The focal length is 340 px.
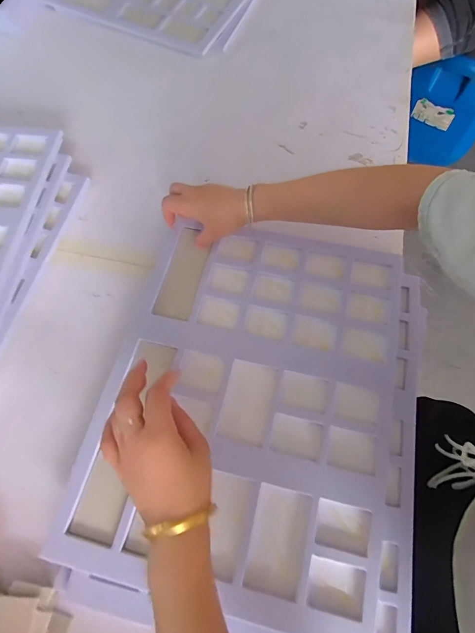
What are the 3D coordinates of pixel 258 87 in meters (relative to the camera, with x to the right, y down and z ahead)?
(0.043, -0.486, 0.643)

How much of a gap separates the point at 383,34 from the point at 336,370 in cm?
72.4

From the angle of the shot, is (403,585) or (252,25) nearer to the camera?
(403,585)

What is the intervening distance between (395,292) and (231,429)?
278 mm

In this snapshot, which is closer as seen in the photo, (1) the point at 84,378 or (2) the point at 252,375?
(2) the point at 252,375

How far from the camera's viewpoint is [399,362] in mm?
428

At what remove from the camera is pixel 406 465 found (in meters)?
0.41

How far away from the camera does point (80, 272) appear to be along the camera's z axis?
21.76 inches

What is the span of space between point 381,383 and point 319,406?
0.276ft

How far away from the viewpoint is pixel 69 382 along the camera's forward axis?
526 mm

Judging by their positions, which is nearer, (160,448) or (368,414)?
(160,448)

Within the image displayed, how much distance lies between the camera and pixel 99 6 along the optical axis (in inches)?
27.49

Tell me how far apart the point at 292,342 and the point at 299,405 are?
0.253ft

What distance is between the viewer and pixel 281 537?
15.64 inches

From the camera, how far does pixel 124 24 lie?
667 mm

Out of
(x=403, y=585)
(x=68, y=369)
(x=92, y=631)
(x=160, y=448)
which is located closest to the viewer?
(x=160, y=448)

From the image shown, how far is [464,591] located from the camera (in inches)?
14.30

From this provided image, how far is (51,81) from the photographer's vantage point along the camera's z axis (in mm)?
696

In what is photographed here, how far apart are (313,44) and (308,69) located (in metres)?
0.08

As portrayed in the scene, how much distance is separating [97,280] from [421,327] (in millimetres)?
485

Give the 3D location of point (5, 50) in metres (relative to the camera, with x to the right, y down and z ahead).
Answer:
(-0.496, -0.572, 0.701)

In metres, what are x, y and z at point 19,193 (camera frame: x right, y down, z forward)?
(-0.335, -0.196, 0.544)

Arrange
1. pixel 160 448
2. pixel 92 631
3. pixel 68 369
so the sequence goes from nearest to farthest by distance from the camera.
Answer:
pixel 160 448
pixel 92 631
pixel 68 369
